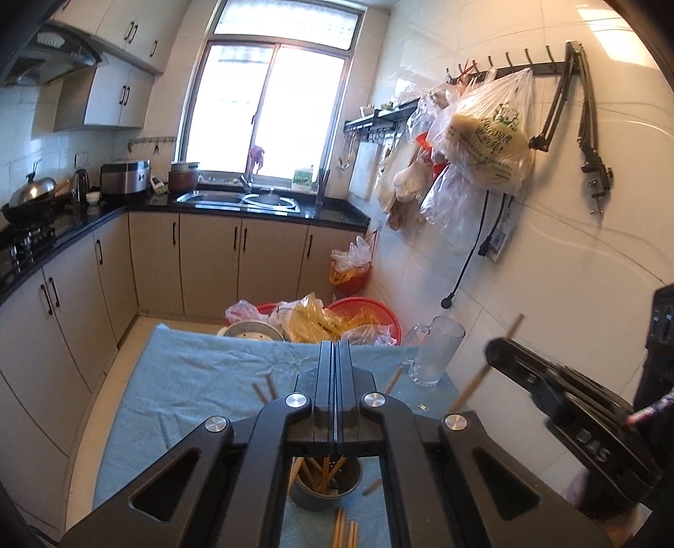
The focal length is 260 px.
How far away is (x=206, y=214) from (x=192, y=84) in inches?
45.05

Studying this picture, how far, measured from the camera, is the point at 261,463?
0.170 feet

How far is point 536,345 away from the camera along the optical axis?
1.443 ft

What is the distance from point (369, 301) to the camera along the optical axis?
1.02m

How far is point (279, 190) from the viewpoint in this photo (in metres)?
1.76

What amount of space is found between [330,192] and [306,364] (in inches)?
60.64

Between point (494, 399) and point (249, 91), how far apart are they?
2.21m

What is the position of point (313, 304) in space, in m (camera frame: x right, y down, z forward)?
(-0.076, 0.081, 0.898)

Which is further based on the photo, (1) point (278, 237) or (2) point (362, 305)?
(1) point (278, 237)

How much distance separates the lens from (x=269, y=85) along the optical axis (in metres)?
1.47

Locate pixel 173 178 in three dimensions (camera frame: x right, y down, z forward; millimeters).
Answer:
(-1064, -675, 1365)

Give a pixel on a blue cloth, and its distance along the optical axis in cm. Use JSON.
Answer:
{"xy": [190, 371], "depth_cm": 41.8}

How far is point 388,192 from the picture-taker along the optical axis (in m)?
1.03

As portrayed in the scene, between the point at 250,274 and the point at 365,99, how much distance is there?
1.50 meters

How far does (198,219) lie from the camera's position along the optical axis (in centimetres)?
123.1

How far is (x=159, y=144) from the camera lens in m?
1.37

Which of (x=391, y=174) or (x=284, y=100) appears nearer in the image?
(x=391, y=174)

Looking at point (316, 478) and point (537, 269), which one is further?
point (537, 269)
